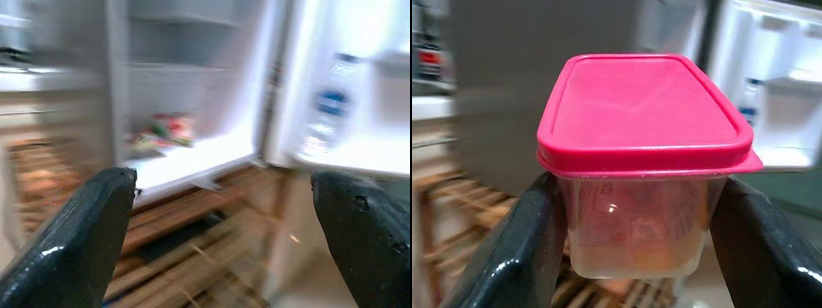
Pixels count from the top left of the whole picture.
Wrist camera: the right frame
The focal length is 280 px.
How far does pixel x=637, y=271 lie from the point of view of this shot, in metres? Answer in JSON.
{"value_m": 0.110}
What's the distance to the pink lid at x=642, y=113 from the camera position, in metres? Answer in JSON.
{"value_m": 0.090}
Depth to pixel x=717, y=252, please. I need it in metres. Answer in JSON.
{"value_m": 0.091}
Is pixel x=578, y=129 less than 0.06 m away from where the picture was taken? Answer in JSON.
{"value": false}
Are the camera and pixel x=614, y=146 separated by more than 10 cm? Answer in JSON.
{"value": false}
